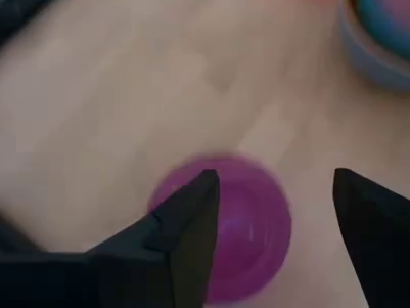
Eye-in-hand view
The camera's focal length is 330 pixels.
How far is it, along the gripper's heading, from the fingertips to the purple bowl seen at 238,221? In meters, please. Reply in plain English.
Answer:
Projected onto the approach axis, the distance from the fingertips to the purple bowl seen at 238,221 comes to 0.164 meters.
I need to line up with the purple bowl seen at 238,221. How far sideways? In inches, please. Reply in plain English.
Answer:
With respect to the gripper tips, the lateral displacement of the purple bowl seen at 238,221 is 0.8 inches to the left.
